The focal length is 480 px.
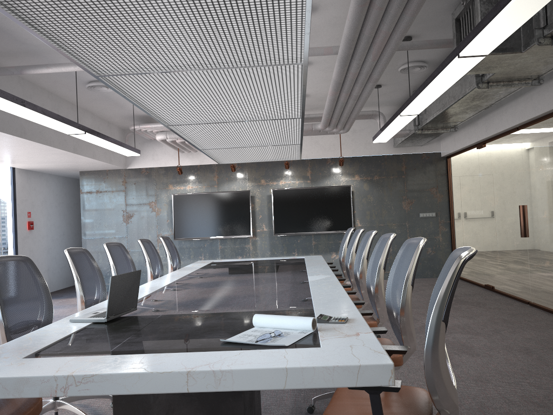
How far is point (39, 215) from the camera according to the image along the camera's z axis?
32.9 ft

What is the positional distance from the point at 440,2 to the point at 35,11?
3815 mm

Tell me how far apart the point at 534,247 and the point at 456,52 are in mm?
3832

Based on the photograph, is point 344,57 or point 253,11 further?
point 344,57

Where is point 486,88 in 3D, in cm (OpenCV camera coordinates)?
(223, -127, 510)

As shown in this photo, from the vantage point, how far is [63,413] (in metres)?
3.46

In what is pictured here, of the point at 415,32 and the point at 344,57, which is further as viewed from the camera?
the point at 415,32

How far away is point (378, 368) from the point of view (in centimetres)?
185

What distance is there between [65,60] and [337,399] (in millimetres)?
5181

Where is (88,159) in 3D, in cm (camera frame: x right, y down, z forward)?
(-331, -84, 843)

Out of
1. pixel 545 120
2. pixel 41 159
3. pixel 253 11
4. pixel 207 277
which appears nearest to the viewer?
pixel 253 11

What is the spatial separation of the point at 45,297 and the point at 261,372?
2302 millimetres

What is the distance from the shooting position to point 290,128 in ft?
17.1

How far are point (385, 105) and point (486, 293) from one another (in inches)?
148

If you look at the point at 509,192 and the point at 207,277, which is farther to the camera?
the point at 509,192

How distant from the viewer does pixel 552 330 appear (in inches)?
202

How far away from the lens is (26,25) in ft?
7.40

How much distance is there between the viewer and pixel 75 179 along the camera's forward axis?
11723 millimetres

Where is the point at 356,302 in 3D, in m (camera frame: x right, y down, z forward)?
(0.63, 0.75, 3.78)

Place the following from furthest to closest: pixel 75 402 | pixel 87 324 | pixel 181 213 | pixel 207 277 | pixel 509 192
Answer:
pixel 181 213 > pixel 509 192 > pixel 207 277 > pixel 75 402 > pixel 87 324

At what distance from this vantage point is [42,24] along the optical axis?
90.4 inches

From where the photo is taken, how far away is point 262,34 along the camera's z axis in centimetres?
256

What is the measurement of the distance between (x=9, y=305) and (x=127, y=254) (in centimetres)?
230
